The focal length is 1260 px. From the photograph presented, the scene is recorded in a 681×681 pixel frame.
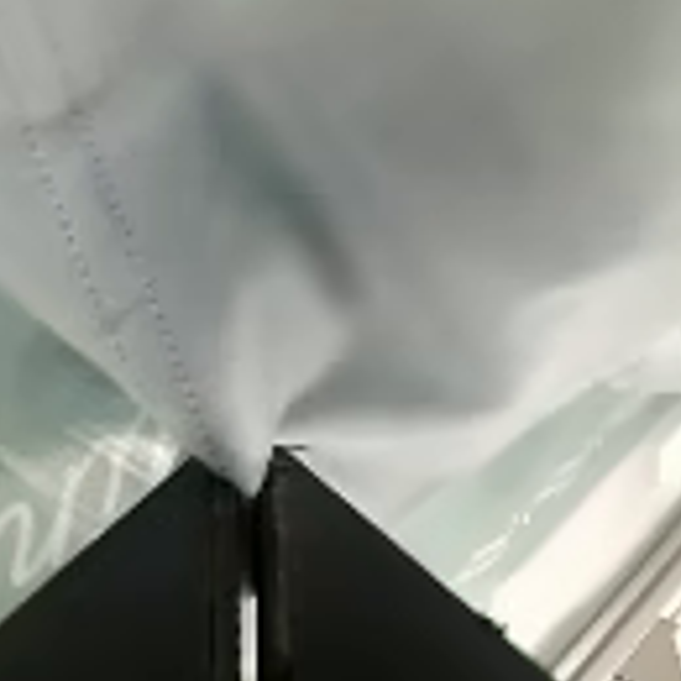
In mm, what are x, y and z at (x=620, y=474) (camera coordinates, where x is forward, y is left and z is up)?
(367, -80, -38)

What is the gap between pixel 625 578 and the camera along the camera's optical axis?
402 mm

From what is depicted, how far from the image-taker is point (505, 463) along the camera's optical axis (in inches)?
12.19

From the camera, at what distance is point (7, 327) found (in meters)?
0.176

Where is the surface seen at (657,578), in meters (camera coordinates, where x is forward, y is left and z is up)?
(0.419, -0.103, -0.078)

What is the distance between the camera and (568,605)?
373mm

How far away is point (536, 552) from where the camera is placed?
0.343 metres

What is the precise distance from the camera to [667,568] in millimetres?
423

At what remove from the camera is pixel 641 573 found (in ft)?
1.342

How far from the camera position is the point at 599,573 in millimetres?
382

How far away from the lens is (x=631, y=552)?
0.396m

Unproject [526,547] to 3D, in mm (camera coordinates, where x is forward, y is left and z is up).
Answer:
(337, -49, -54)
